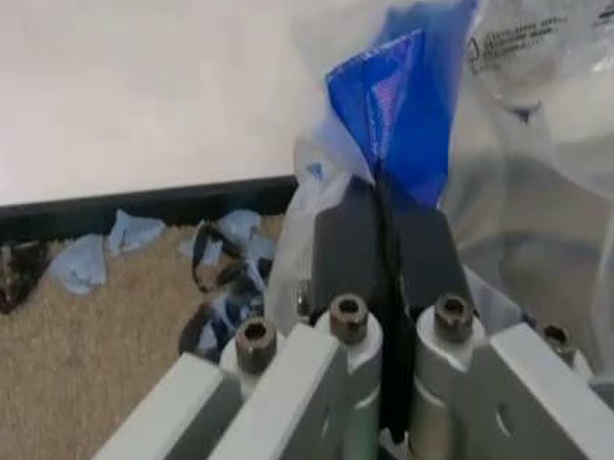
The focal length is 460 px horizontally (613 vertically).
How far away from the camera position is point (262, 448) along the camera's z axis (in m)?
0.065

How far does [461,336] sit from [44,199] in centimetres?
49.5

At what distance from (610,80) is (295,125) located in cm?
38.8

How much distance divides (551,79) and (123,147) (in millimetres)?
414

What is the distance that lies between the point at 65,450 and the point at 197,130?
0.849 feet

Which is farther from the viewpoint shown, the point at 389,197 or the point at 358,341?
the point at 389,197

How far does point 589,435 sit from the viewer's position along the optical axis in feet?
0.204

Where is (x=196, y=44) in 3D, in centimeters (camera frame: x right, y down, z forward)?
(-9.5, -12.1, 39.4)

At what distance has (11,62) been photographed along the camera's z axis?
1.231ft

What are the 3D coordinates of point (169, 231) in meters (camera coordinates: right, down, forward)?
(-0.153, 0.000, 0.525)

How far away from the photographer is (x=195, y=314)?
1.659ft

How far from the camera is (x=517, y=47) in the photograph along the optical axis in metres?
0.365

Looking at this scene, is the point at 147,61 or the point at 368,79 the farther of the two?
the point at 147,61

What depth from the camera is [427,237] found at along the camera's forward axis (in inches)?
4.58

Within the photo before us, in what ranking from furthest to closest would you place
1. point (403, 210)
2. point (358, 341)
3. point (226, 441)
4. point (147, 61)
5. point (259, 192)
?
point (259, 192) > point (147, 61) > point (403, 210) > point (358, 341) > point (226, 441)

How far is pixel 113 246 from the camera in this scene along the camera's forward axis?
51.1cm

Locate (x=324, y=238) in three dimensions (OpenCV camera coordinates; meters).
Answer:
(0.005, 0.001, 0.119)

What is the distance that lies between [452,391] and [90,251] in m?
0.492

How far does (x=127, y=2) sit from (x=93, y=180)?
17.2cm

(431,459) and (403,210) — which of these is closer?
(431,459)

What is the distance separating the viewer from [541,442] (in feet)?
0.225

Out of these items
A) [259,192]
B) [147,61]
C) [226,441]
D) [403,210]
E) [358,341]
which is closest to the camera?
[226,441]

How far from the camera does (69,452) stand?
450 millimetres
